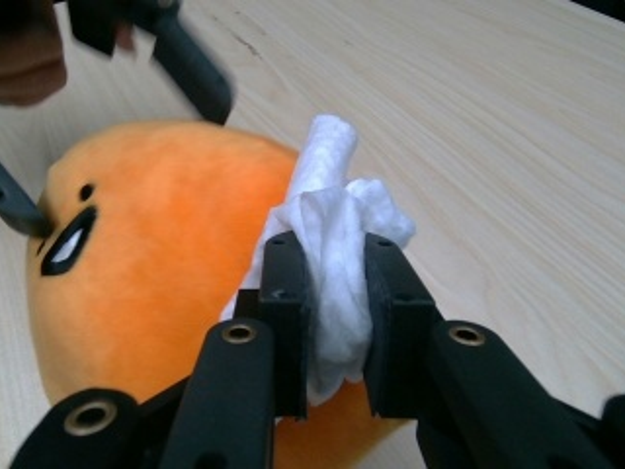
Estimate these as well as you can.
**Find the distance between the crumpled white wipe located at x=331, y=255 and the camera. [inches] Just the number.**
3.5

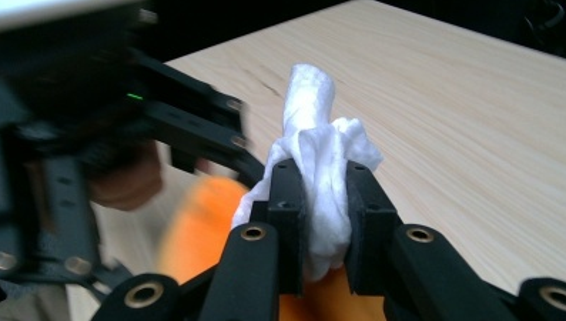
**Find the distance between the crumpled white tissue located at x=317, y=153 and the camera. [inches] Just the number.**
3.7

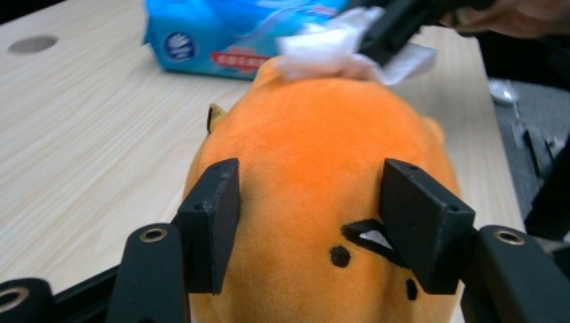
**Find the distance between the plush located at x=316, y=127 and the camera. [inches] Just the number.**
4.0

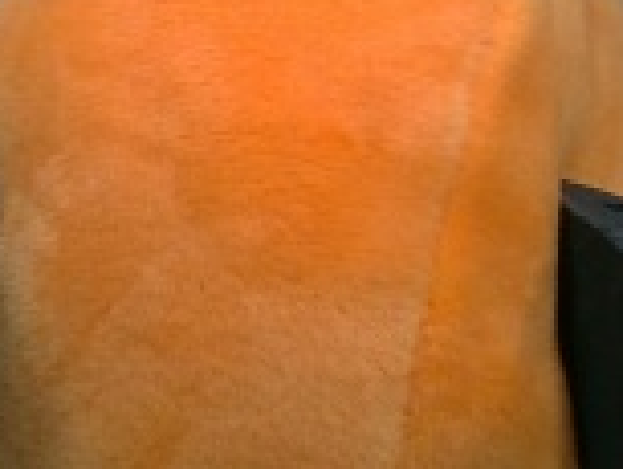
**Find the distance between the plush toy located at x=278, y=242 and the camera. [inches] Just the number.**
3.0

